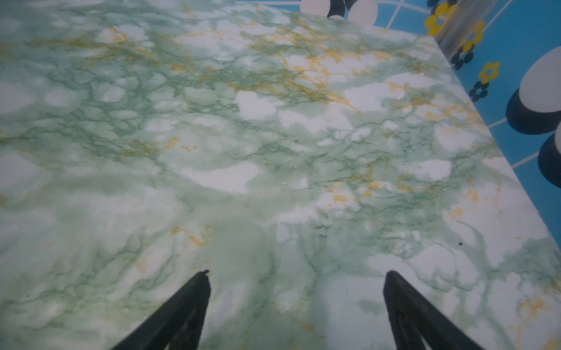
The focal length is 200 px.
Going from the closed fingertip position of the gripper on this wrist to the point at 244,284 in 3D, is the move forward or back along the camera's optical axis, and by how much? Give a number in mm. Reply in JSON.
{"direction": "forward", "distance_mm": 45}

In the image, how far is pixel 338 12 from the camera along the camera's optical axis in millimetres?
369

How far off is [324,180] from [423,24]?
1.306 ft

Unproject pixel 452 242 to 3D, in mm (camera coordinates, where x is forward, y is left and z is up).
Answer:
(181, -143, -63)

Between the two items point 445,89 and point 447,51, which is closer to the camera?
point 445,89

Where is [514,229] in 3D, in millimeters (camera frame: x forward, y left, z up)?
(198, -219, -57)

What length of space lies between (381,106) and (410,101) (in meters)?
0.049

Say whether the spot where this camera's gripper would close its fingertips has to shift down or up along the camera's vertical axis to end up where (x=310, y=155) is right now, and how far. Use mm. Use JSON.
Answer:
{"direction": "up", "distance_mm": 64}

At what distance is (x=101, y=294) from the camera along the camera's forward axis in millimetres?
125

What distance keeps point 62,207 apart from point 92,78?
0.441ft

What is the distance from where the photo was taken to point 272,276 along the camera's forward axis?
145 mm

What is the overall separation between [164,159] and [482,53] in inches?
20.14

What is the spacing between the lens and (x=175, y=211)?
155mm

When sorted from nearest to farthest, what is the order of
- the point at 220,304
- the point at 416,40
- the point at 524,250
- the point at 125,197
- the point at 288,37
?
the point at 220,304
the point at 125,197
the point at 524,250
the point at 288,37
the point at 416,40

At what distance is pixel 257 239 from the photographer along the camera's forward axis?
0.155 metres

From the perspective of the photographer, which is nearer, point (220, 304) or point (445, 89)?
point (220, 304)

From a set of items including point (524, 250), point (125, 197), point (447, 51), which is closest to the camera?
point (125, 197)

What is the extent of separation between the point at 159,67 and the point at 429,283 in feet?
1.102

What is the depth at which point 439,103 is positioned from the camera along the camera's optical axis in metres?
0.278

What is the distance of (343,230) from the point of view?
169 millimetres

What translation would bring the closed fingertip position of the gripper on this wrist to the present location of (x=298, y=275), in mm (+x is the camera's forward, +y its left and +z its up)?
(53, -3, -24)

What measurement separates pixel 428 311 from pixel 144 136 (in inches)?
9.08

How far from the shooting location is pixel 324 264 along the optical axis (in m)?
0.154

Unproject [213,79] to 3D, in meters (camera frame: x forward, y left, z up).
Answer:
(0.229, 0.097, 0.099)

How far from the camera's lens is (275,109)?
223mm

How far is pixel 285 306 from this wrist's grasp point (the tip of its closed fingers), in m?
0.059

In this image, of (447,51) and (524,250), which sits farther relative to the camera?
(447,51)
